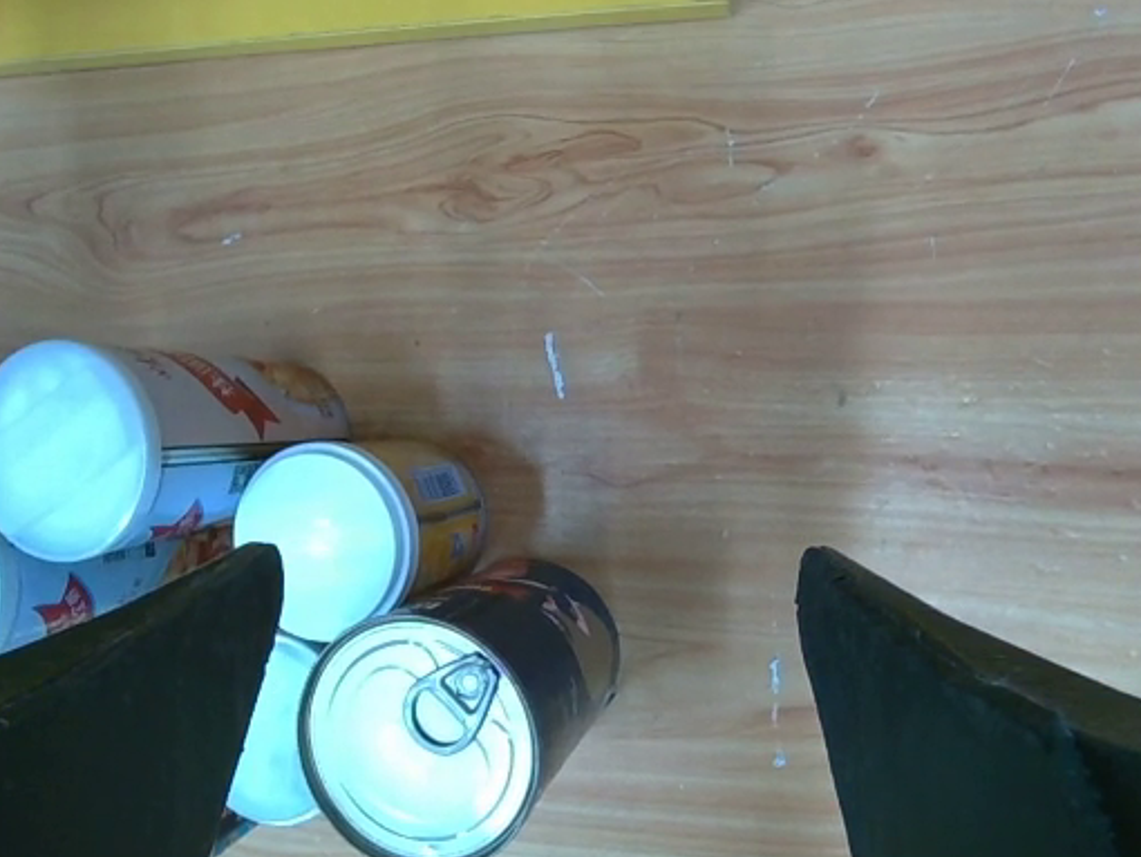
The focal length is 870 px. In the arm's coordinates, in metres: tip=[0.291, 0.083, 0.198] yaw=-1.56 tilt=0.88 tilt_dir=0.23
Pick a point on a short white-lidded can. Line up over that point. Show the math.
Short white-lidded can: at (104, 448)
Where the gripper would land: (681, 501)
Offset right in the picture ~ -0.151 m
Offset up in the picture ~ 0.021 m
Picture right, in the arm's axes = (cos(yaw), sin(yaw)) = (cos(-1.56), sin(-1.56)) = (0.011, -1.000)
Picture up, in the arm's axes = (-sin(yaw), cos(yaw)) = (1.000, 0.011)
Move = offset right * picture right + offset up * picture up = -0.151 * (0.011, -1.000) + 0.021 * (1.000, 0.011) = (0.019, 0.151) m
Goal = tip + move = (0.291, 0.083) + (0.019, 0.151) = (0.310, 0.234) m
Distance to move = sqrt(0.019**2 + 0.151**2) = 0.152 m
Lined up already (within 0.02 m)? 0.152 >= 0.02, so no
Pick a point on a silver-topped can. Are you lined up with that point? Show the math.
Silver-topped can: at (448, 708)
Where the gripper would land: (681, 501)
Offset right in the picture ~ -0.051 m
Offset up in the picture ~ -0.052 m
Picture right, in the arm's axes = (cos(yaw), sin(yaw)) = (cos(-1.56), sin(-1.56)) = (0.011, -1.000)
Picture up, in the arm's axes = (-sin(yaw), cos(yaw)) = (1.000, 0.011)
Move = offset right * picture right + offset up * picture up = -0.051 * (0.011, -1.000) + (-0.052) * (1.000, 0.011) = (-0.053, 0.050) m
Goal = tip + move = (0.291, 0.083) + (-0.053, 0.050) = (0.238, 0.133) m
Distance to move = sqrt((-0.053)**2 + 0.050**2) = 0.073 m
Lined up (within 0.02 m)? 0.073 >= 0.02, so no
